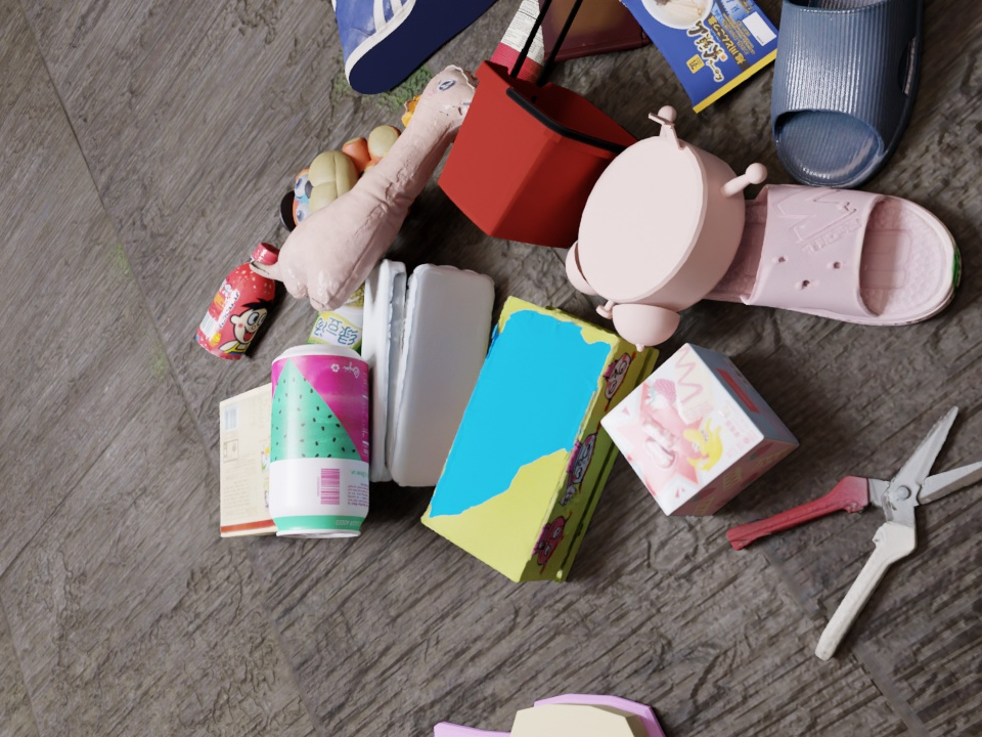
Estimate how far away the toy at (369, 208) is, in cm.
88.7
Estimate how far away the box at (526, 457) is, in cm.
80.5
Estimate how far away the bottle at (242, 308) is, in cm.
108.3
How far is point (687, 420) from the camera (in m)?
0.673
